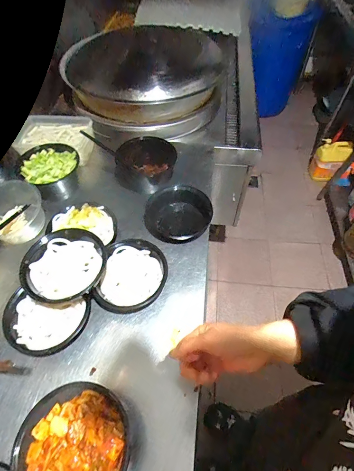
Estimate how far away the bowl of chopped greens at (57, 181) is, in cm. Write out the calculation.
Opposite edges: (18, 171), (77, 171)
True size ≈ 17.2 cm
Size in the image = 77 - 18 = 59 px
Focal length ≈ 280 px
Depth = focal length * true size / size in the image = 280 * 17.2 / 59 = 81.6 cm
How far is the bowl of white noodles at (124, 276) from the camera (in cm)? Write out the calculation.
Opposite edges: (99, 279), (167, 279)
True size ≈ 15.5 cm
Size in the image = 167 - 99 = 68 px
Depth = focal length * true size / size in the image = 280 * 15.5 / 68 = 63.8 cm
